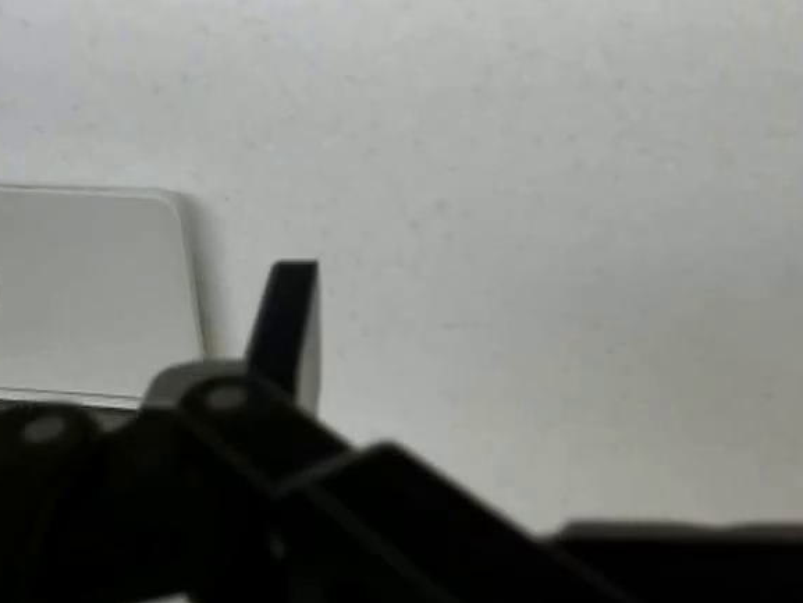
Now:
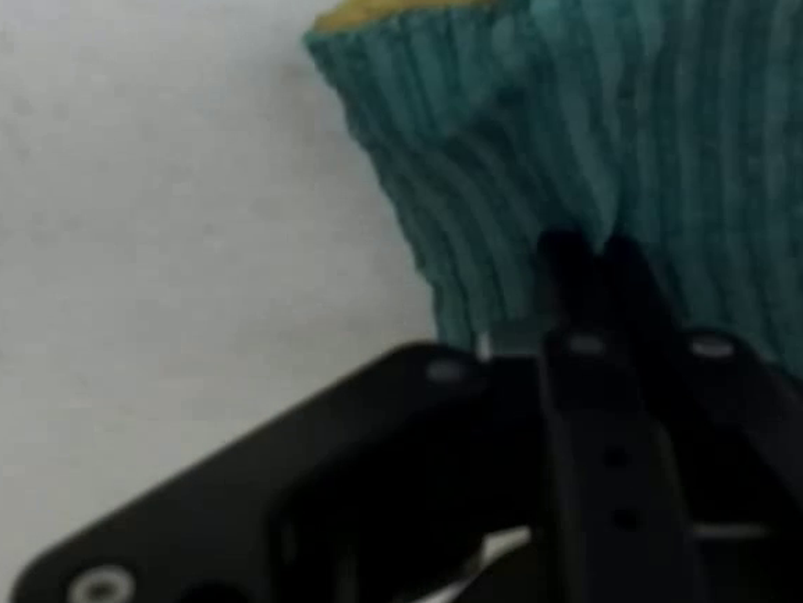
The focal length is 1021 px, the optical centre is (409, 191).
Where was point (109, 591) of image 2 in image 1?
on the gripper
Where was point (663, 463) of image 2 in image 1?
on the gripper
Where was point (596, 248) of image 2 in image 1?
moved
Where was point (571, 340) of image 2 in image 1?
on the gripper
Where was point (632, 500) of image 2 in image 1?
on the gripper
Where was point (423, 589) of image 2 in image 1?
on the gripper
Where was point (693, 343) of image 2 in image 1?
on the gripper
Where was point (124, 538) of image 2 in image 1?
on the gripper
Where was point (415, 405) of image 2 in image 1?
on the gripper
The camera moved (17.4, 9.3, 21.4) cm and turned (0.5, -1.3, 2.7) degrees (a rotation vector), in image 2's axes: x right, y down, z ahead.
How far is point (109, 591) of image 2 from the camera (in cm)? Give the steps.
Same point in image 1: it moves with the camera, so can't triangulate
Estimated depth ≈ 8.5 cm
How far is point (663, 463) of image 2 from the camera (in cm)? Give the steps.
Same point in image 1: it moves with the camera, so can't triangulate
Estimated depth ≈ 9.7 cm
